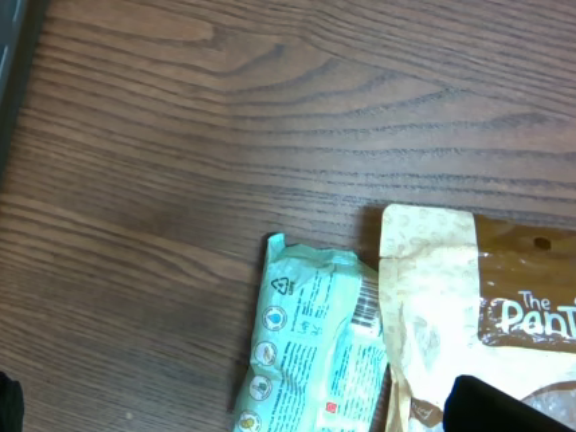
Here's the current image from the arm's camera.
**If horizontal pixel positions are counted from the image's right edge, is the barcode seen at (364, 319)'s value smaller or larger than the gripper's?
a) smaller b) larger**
a)

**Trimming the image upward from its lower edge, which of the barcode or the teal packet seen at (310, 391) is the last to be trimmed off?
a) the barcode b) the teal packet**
a)

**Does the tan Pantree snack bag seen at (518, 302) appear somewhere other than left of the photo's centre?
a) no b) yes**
b)

